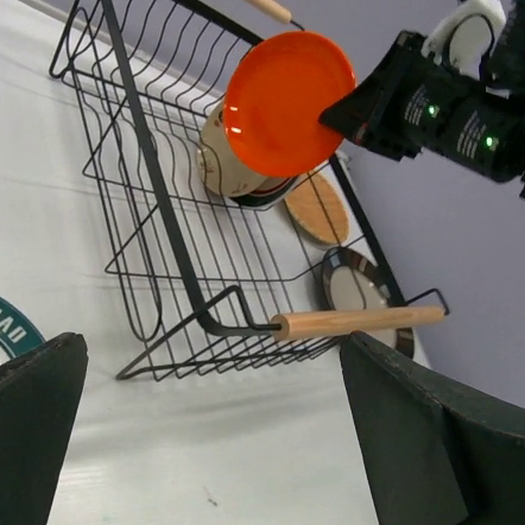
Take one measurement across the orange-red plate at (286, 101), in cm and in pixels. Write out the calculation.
True size ≈ 14.8 cm
Edge pixels: (269, 176), (305, 31)
Size in pixels = √((305 - 269)² + (176 - 31)²) = 149 px
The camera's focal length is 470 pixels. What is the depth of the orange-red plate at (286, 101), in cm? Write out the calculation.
Depth = focal length · true size / size in pixels = 470 · 14.8 / 149 = 46.7 cm
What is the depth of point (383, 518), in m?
0.117
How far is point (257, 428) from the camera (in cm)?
50.7
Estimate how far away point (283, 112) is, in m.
0.495
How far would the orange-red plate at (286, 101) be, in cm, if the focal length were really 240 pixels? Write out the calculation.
Depth = focal length · true size / size in pixels = 240 · 14.8 / 149 = 23.8 cm
